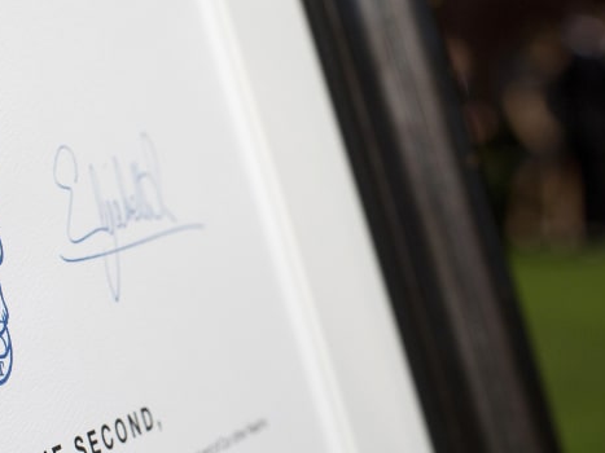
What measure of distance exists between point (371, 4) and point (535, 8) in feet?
48.1

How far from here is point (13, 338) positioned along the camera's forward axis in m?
0.51

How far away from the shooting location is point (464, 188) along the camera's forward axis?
27.3 inches

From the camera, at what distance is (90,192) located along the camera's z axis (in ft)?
1.81

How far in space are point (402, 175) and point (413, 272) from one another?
0.05 m

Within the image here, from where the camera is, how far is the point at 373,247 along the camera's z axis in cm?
69

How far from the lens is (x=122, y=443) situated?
0.54 meters

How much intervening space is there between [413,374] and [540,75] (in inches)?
414

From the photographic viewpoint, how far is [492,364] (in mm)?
696

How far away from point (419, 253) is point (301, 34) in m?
0.12

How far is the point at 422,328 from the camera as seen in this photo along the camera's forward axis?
69cm

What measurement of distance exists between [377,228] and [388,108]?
0.19 feet

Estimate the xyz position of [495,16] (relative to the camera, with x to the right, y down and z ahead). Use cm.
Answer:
(201, -219, 1544)

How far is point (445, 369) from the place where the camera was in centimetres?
70

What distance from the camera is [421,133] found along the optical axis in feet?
2.27

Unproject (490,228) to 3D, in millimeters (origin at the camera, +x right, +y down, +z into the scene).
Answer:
(90, 1, 706)

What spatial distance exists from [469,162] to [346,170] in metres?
0.06

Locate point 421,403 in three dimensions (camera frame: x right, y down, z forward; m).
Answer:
(0.06, 0.08, 0.69)
